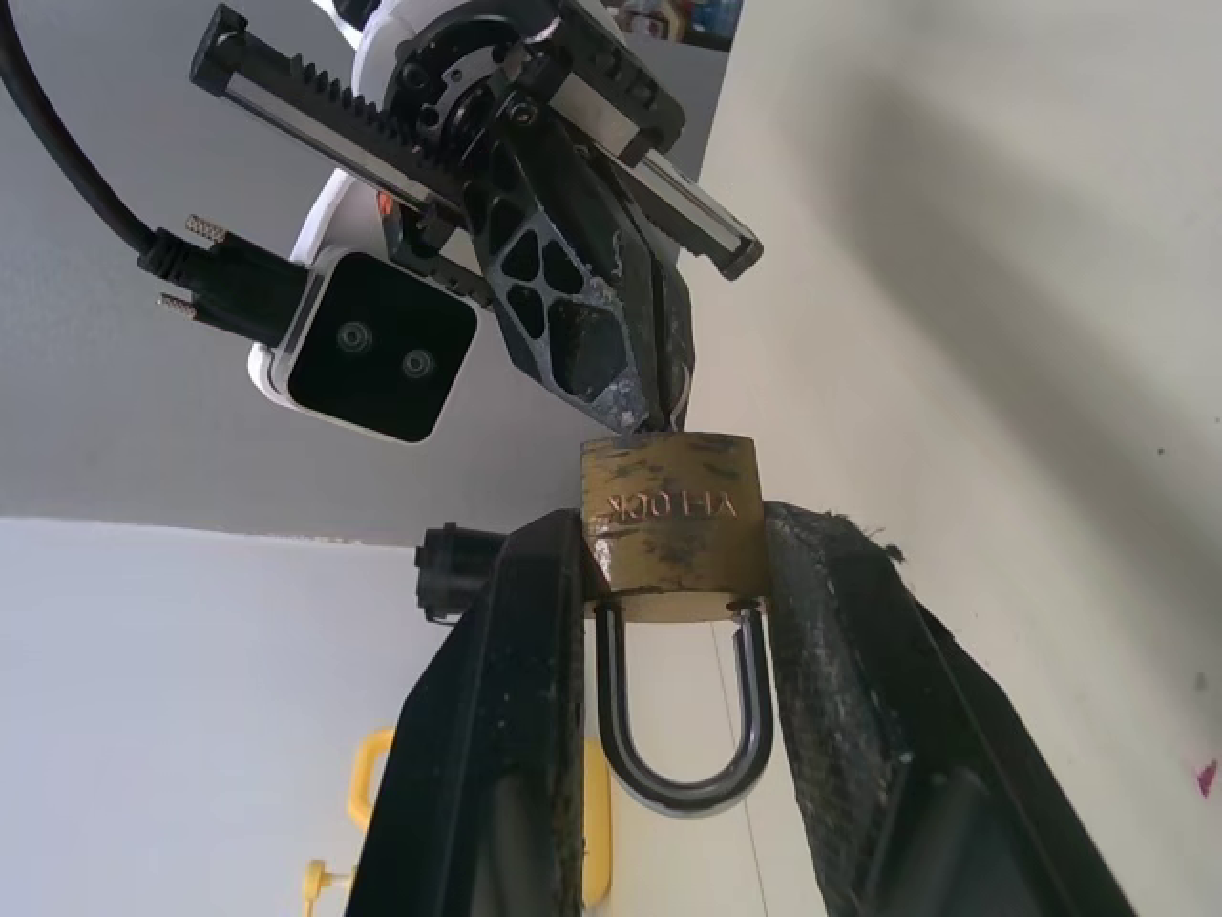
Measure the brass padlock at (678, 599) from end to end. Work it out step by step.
Real size ≈ 4.8 cm
Edge pixels: (669, 432), (691, 812)
Size in the image = sqrt((691 - 669)^2 + (812 - 432)^2) = 381 px
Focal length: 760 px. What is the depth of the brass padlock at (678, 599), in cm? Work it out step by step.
Depth = focal length * real size / size in the image = 760 * 4.8 / 381 = 9.6 cm
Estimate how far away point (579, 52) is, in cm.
13.1
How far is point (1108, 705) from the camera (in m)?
0.163
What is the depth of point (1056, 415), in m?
0.188
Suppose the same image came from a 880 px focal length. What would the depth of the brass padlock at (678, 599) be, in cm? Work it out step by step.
Depth = focal length * real size / size in the image = 880 * 4.8 / 381 = 11.1 cm
